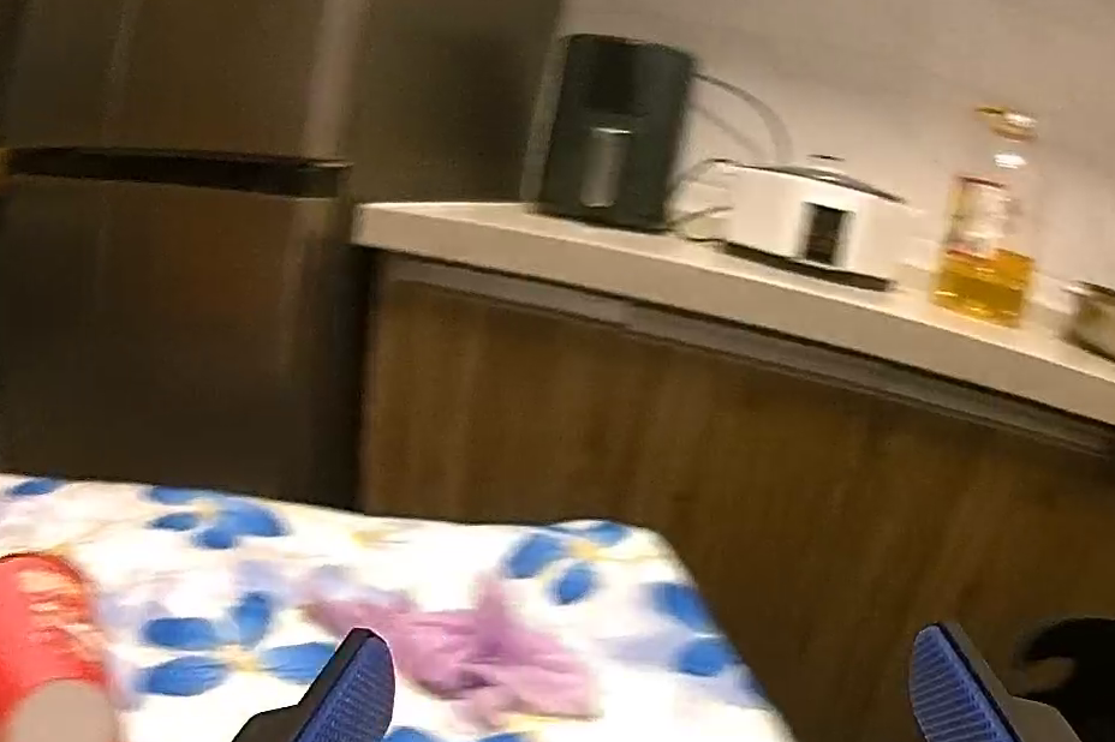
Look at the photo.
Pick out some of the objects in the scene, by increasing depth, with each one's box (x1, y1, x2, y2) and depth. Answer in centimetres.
- purple cloth: [306, 578, 597, 726], 32.3 cm
- white toaster: [723, 158, 913, 289], 94.4 cm
- cooking oil bottle: [934, 107, 1038, 325], 101.2 cm
- black air fryer: [538, 34, 694, 232], 102.3 cm

